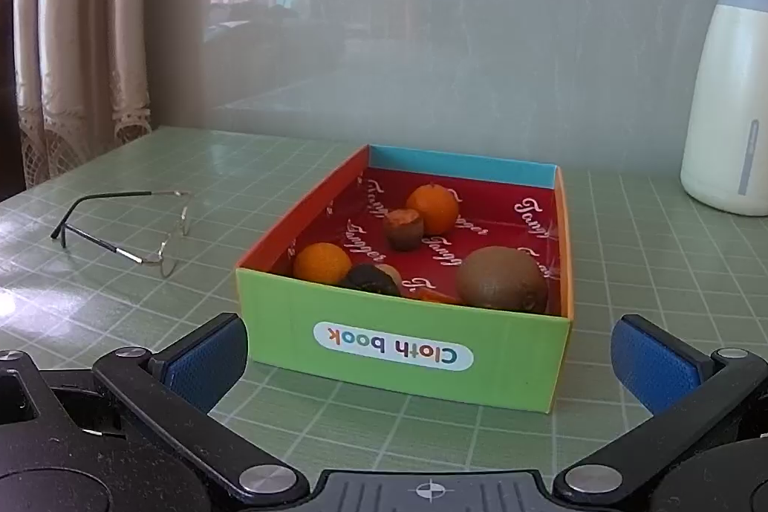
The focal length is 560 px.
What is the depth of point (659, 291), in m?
0.373
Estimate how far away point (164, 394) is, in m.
0.078
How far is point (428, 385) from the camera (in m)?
0.258
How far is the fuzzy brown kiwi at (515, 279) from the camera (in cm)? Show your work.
Actual span ≈ 5.2 cm
Opposite edges: (457, 273), (547, 283)
Span in pixels = √((547 − 457)² + (283 − 273)²) = 91 px
Distance = focal length × actual span ÷ span in pixels = 560 × 5.2 ÷ 91 = 32.0 cm
